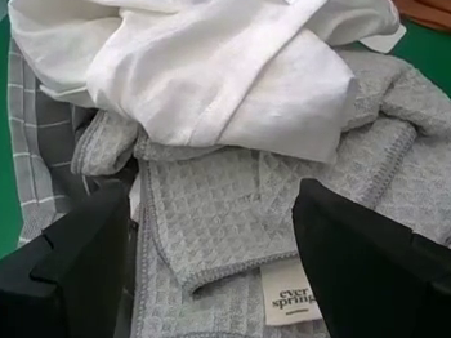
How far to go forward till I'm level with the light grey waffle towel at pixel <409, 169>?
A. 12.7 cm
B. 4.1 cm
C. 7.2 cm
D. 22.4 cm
C.
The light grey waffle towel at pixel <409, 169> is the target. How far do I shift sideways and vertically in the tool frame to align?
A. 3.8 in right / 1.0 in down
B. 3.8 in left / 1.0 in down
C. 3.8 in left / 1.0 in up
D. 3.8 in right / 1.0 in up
A.
